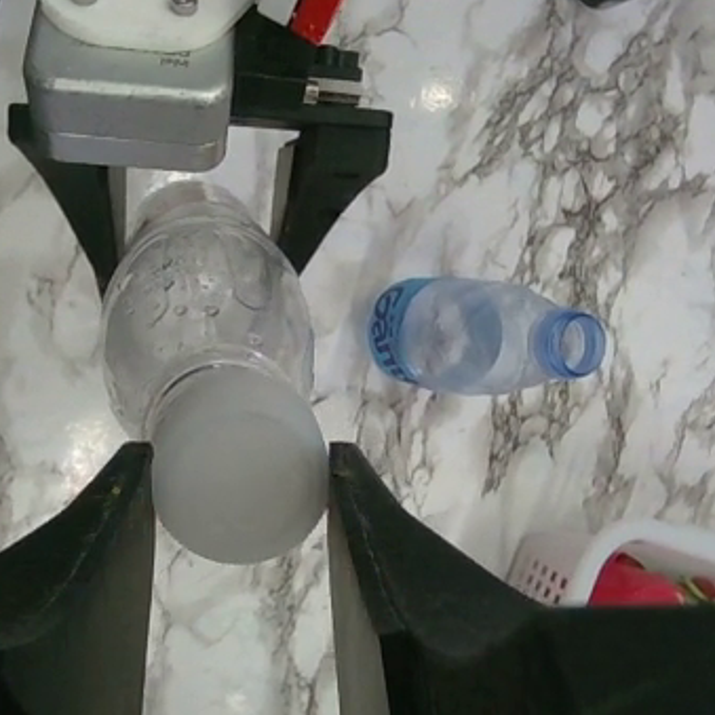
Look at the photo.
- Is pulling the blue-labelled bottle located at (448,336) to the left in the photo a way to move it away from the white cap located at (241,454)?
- No
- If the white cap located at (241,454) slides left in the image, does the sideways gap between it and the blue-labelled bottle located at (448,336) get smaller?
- No
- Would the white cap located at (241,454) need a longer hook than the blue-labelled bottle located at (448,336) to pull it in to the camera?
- No
